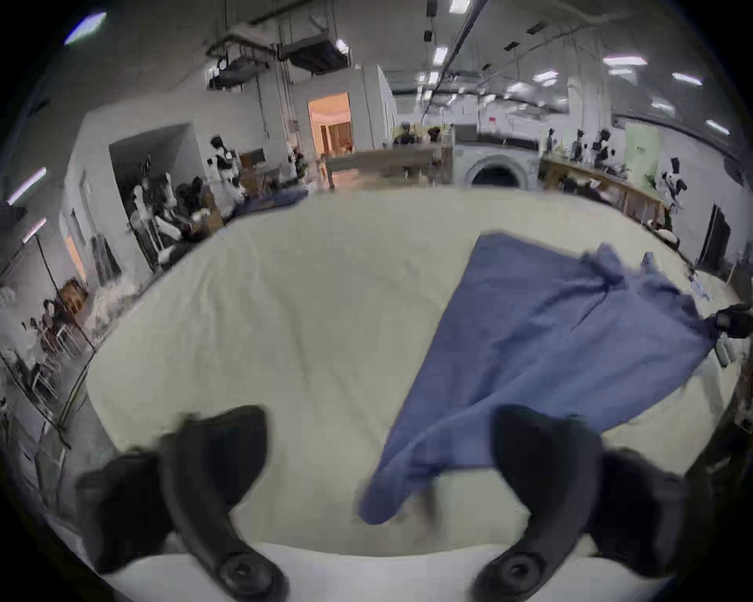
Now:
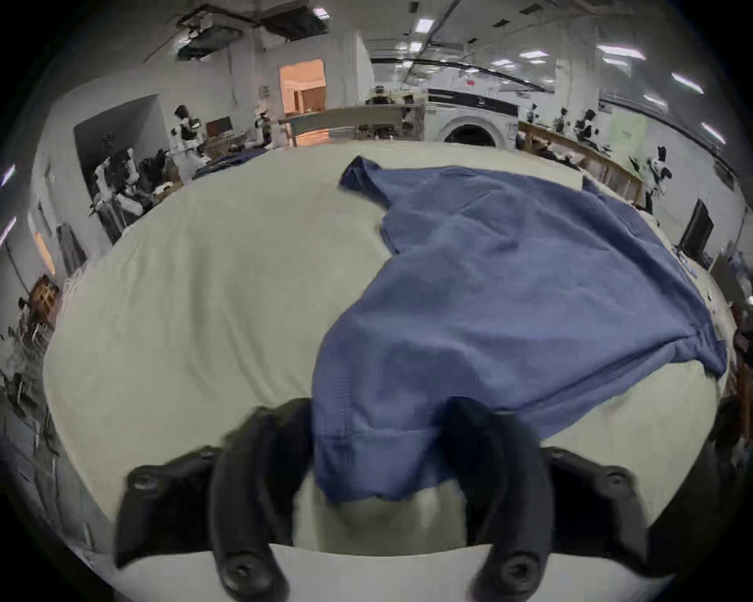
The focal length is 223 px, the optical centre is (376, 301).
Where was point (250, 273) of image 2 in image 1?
[344, 329]
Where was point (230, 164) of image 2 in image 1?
[278, 206]
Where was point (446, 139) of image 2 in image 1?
[473, 180]
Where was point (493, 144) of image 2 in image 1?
[516, 180]
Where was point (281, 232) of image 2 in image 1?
[360, 294]
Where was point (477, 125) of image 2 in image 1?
[501, 164]
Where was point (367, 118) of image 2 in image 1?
[397, 159]
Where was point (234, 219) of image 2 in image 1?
[309, 274]
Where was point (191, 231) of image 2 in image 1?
[266, 280]
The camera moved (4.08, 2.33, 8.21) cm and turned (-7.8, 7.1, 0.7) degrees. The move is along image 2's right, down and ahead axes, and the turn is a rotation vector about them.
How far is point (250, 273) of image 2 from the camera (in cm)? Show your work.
In image 1: (344, 329)
Lens distortion: too large to triangulate
Depth by eye ≈ 17.6 cm
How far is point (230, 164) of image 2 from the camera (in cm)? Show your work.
In image 1: (278, 206)
Lens distortion: too large to triangulate
Depth by eye ≈ 60.8 cm
